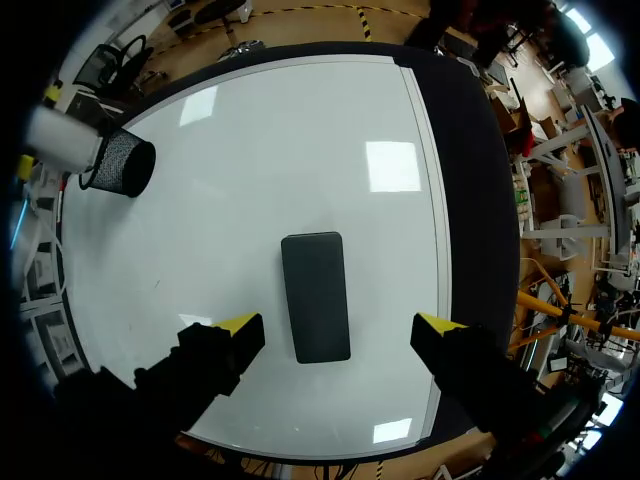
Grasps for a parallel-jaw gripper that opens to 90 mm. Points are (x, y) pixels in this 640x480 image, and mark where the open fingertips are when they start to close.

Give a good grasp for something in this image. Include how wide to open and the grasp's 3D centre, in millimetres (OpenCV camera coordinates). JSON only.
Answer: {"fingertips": [[281, 297], [356, 292]], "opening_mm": 69, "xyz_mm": [-13, 50, 187]}

